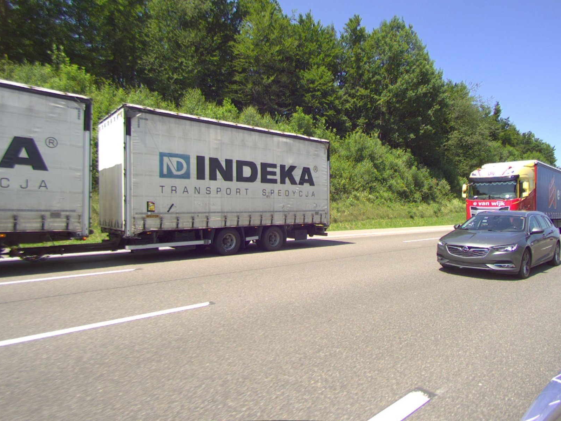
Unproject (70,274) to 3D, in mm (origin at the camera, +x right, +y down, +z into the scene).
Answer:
(-4512, 1326, 7529)

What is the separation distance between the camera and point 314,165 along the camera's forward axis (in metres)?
13.2

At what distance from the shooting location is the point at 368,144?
37985 millimetres

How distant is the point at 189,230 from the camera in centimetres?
1078

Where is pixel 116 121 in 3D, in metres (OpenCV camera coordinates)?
(-5.06, -2.64, 10.80)

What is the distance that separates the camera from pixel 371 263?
9293 millimetres

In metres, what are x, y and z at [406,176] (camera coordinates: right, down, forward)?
(14.95, -3.85, 41.21)

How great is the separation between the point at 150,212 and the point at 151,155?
1.45 meters

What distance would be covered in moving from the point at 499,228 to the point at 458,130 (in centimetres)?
5289

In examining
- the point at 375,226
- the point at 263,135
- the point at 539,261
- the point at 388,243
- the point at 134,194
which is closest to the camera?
the point at 539,261

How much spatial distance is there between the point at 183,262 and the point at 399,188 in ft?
107

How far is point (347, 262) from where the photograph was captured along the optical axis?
940cm

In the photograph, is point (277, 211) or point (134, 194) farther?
point (277, 211)

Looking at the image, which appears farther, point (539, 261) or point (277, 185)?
point (277, 185)

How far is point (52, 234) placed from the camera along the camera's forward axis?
855 centimetres

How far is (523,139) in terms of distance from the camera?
7778 centimetres

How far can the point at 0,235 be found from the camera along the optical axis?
26.0ft

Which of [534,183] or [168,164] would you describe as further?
[534,183]

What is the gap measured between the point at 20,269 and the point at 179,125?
507 centimetres

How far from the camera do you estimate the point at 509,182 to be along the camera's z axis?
1871 cm

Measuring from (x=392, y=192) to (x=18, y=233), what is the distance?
34912mm

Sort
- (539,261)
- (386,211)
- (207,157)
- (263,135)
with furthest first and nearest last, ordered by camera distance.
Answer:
(386,211), (263,135), (207,157), (539,261)

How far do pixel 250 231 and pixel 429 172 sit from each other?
36.0 m
